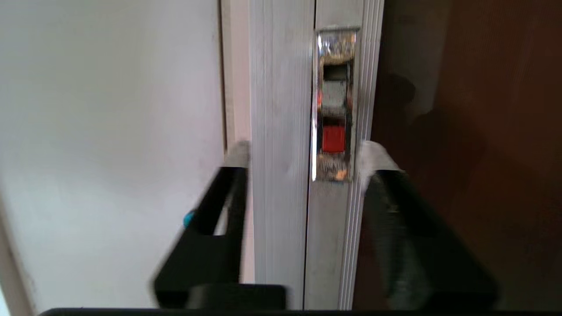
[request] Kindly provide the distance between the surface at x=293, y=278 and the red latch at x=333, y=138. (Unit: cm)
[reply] ~11 centimeters
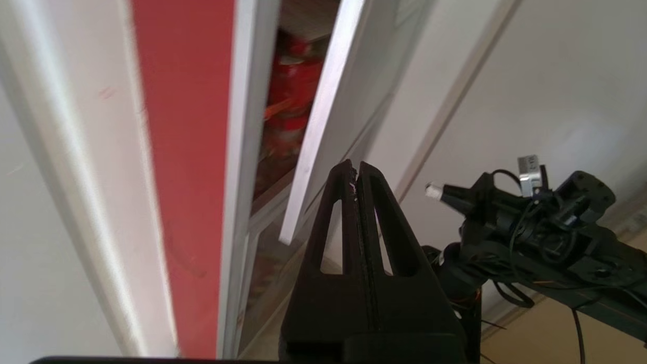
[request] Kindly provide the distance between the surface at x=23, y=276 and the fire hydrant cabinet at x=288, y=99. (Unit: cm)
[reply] ~48 centimeters
